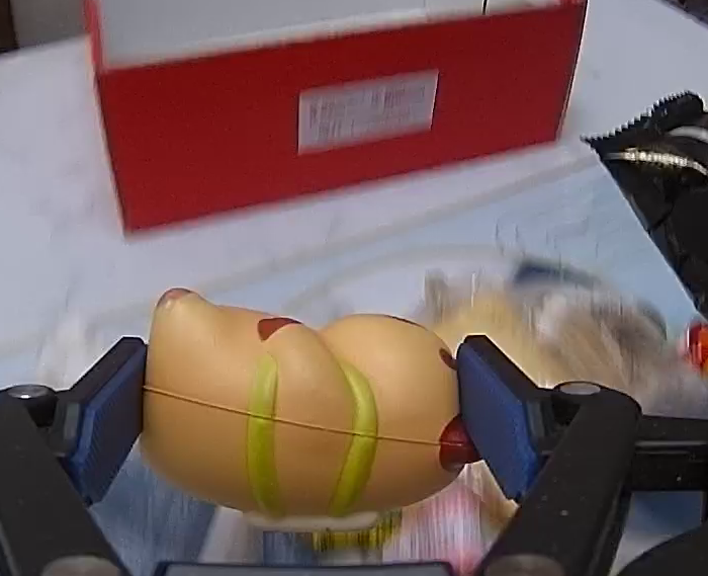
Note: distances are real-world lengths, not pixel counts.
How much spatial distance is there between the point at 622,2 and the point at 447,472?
64.0 centimetres

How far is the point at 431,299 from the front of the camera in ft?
1.292

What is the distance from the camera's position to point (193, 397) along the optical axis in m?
0.138

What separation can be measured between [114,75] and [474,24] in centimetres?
19.4

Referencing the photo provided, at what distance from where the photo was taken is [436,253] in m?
0.418

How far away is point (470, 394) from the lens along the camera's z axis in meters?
0.138

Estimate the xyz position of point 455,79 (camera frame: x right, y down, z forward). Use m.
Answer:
(0.059, -0.117, 0.413)

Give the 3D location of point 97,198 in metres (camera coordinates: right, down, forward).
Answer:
(-0.156, -0.052, 0.440)

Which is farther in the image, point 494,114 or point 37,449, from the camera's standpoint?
point 494,114

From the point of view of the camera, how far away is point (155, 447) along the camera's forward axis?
142 millimetres

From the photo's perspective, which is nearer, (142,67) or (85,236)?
(142,67)

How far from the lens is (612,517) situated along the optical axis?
0.076 meters

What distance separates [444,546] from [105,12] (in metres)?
0.451

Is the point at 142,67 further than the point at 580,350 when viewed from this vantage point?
Yes

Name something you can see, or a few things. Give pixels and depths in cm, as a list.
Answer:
- open red cardboard box (333,95): 39.2 cm

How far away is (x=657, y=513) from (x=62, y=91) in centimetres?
47.9

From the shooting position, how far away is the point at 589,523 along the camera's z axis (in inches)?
2.89

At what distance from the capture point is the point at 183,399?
138 millimetres
